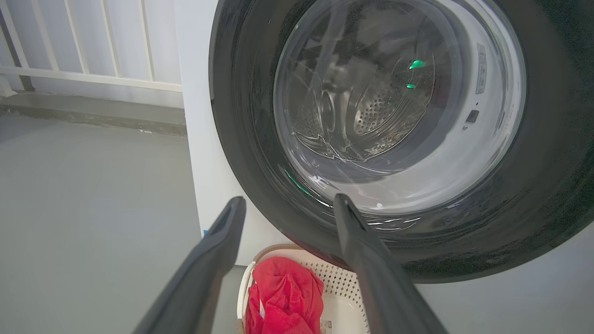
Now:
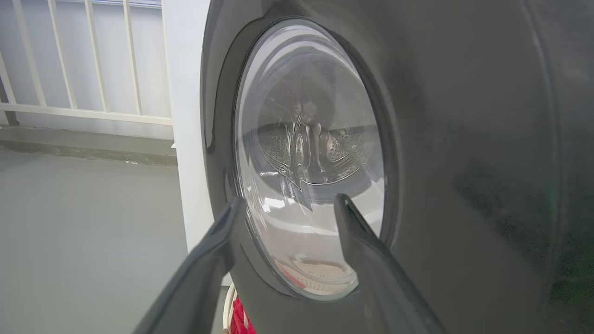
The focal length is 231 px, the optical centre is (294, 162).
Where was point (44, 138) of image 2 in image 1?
[58, 104]
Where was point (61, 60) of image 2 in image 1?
[70, 20]
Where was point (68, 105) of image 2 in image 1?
[80, 70]
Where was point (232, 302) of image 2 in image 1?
[247, 288]
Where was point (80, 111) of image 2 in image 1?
[92, 76]
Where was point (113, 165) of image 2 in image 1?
[127, 134]
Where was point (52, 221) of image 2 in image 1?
[65, 189]
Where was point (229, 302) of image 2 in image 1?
[245, 288]
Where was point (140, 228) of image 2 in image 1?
[153, 200]
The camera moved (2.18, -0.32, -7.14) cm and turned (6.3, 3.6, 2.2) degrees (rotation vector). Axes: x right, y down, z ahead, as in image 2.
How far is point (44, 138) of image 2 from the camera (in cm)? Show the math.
Same point in image 1: (58, 104)
Lens distortion: too large to triangulate
Estimated depth ~ 112.4 cm
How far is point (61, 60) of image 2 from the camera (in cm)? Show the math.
Same point in image 1: (70, 20)
Lens distortion: too large to triangulate
Estimated depth ~ 101.2 cm
